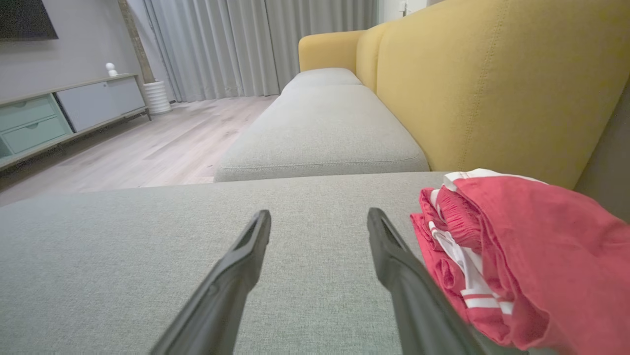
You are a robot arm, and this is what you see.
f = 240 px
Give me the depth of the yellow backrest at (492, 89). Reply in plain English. About 17.5 inches.
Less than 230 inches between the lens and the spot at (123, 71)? Yes.
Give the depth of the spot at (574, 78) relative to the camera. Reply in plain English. Estimated at 16.1 inches.
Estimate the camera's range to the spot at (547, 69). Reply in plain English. Maybe 16.0 inches.
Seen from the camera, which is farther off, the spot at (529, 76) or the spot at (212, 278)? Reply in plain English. The farther one is the spot at (529, 76).
